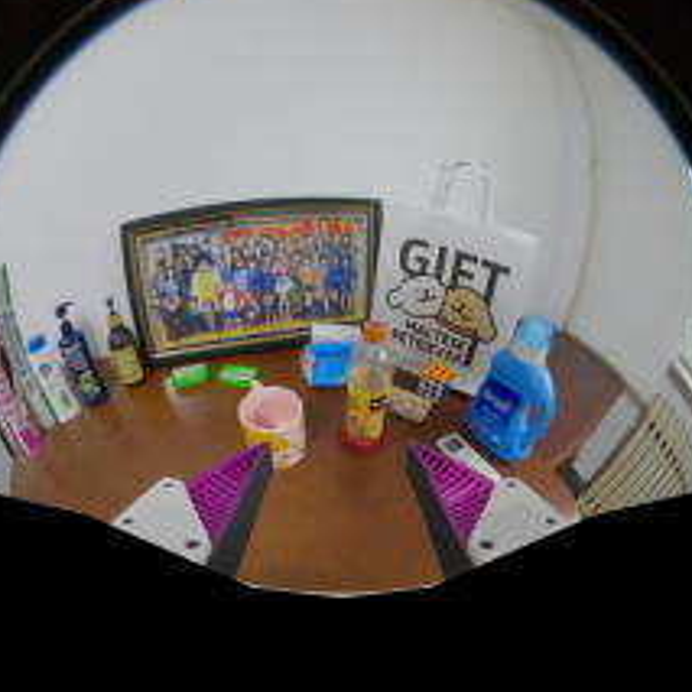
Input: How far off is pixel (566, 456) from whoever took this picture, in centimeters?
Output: 51.2
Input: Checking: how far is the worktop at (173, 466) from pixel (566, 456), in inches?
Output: 34.1
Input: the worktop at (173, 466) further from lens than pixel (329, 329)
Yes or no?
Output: no
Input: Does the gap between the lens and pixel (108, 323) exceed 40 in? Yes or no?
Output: no
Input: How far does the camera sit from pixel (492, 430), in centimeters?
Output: 42.9
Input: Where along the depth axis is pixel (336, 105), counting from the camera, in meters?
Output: 0.508
